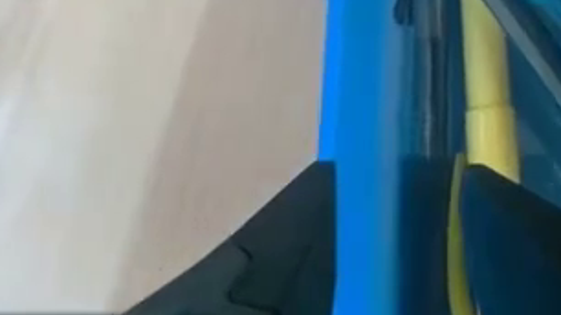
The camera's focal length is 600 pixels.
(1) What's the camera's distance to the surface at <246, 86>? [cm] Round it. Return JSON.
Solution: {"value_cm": 14}
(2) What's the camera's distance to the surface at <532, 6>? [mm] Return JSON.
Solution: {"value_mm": 108}
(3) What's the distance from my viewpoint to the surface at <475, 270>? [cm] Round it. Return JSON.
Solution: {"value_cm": 10}
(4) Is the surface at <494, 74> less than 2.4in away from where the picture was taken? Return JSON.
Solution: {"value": false}
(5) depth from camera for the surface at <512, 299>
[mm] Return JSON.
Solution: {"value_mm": 80}
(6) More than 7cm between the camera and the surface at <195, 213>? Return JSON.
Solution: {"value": true}
